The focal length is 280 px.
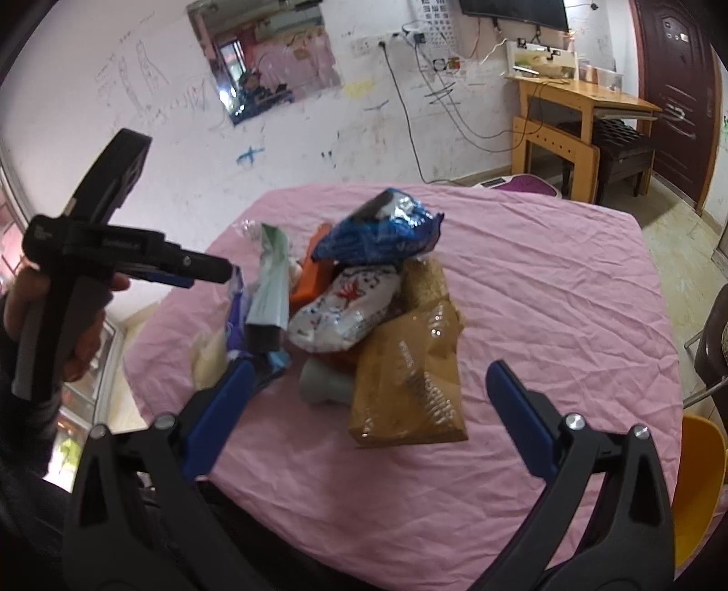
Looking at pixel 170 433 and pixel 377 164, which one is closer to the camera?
pixel 170 433

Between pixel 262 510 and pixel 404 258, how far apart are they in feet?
0.658

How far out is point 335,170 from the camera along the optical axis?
4.635ft

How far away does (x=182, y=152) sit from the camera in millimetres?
1073

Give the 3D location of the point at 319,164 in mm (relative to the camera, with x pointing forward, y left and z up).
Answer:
(1371, 262, 645)

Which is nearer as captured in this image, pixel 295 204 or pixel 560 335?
pixel 560 335

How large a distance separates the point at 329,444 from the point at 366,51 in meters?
1.506

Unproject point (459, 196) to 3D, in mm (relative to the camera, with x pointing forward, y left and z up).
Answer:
(312, -108, 108)

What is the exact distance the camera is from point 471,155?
1.527m

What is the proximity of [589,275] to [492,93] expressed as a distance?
1649 mm

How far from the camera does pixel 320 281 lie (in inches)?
8.70

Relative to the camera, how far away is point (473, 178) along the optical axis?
1.639 m

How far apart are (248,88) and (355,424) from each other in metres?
1.437

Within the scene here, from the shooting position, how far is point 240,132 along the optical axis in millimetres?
1126

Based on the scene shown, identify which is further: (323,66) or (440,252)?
(323,66)

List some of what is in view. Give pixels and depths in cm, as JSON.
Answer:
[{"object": "scribbled wall", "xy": [319, 137], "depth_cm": 126.7}]

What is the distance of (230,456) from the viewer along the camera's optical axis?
15.9 cm

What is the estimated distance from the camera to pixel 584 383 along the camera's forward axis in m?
0.140
